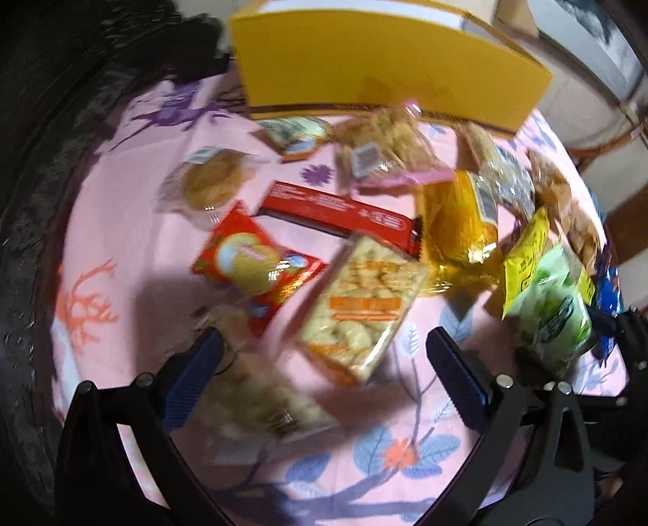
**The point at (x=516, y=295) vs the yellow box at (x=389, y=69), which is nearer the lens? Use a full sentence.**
Weighing the point at (x=516, y=295) against the yellow box at (x=389, y=69) for camera distance, the nearer is the point at (x=516, y=295).

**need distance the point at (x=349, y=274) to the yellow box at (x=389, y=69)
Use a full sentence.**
Measured in 3D, the distance from the point at (x=349, y=274) to the yellow box at (x=389, y=69) is 185mm.

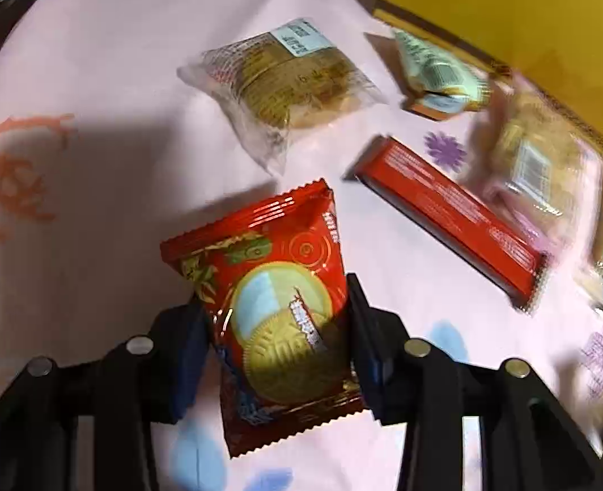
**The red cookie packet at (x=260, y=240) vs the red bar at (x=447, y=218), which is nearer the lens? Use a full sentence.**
Weighing the red cookie packet at (x=260, y=240) against the red bar at (x=447, y=218) for camera distance, the nearer is the red cookie packet.

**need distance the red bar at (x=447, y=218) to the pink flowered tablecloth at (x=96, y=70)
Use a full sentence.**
Measured in 3D, the distance from the red bar at (x=447, y=218) to the pink flowered tablecloth at (x=96, y=70) is 213mm.

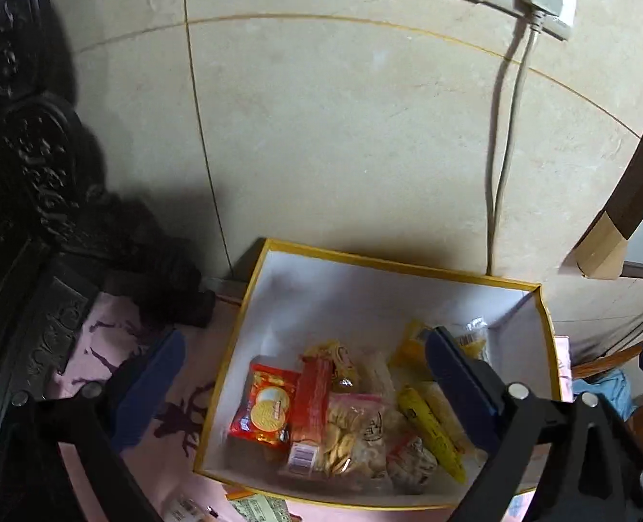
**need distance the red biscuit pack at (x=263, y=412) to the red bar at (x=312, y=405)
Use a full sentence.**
Measured in 3D, the distance from the red biscuit pack at (x=263, y=412) to the red bar at (x=312, y=405) is 47mm.

